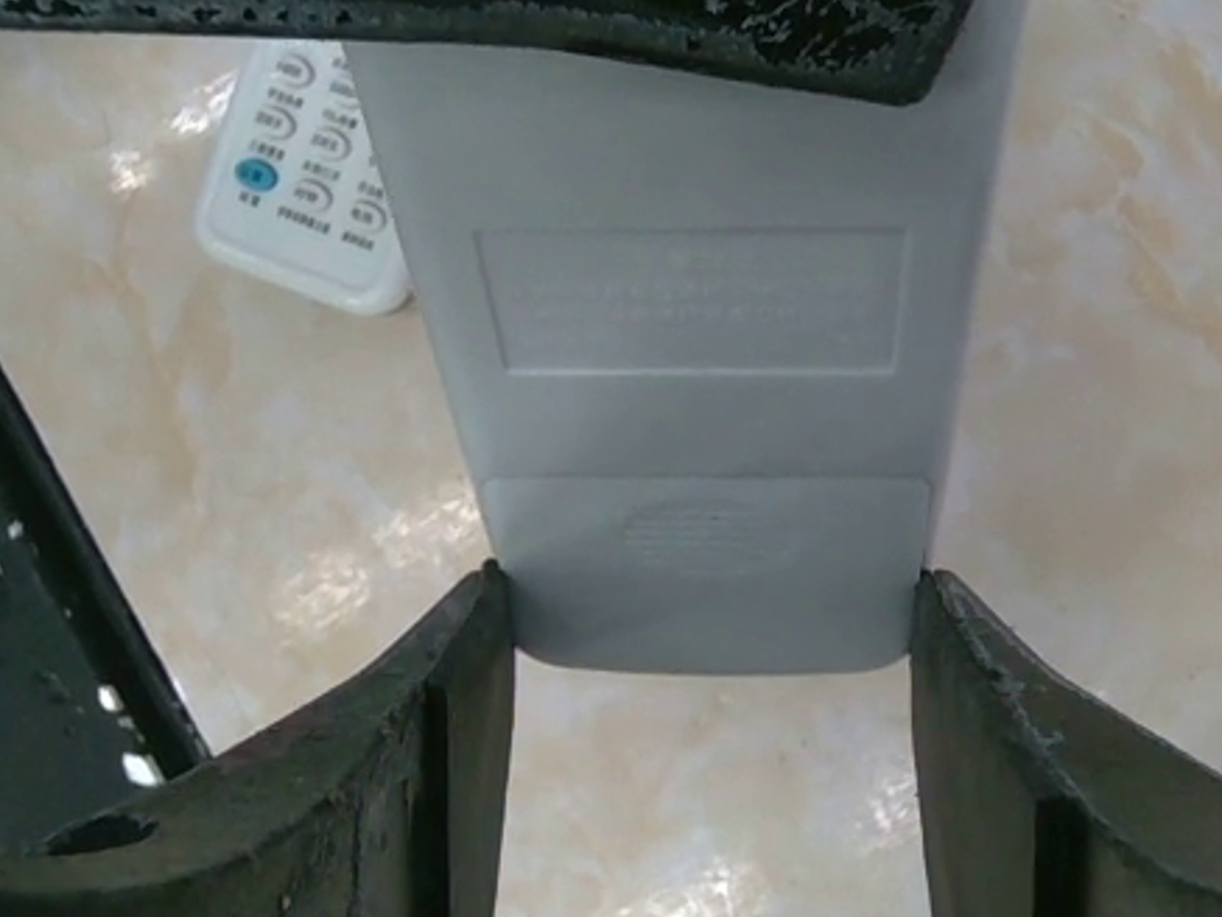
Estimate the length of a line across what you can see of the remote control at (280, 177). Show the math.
True span ≈ 5.2 cm
Edge pixels: (247, 61), (316, 301)
Span in the image = √((316 - 247)² + (301 - 61)²) = 250 px
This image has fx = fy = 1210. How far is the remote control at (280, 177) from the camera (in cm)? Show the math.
Depth = focal length × true span / span in the image = 1210 × 5.2 / 250 = 25.2 cm
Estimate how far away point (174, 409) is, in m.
0.278
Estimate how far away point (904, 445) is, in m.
0.123
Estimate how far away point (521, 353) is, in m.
0.113
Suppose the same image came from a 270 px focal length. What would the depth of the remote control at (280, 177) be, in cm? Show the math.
Depth = focal length × true span / span in the image = 270 × 5.2 / 250 = 5.6 cm
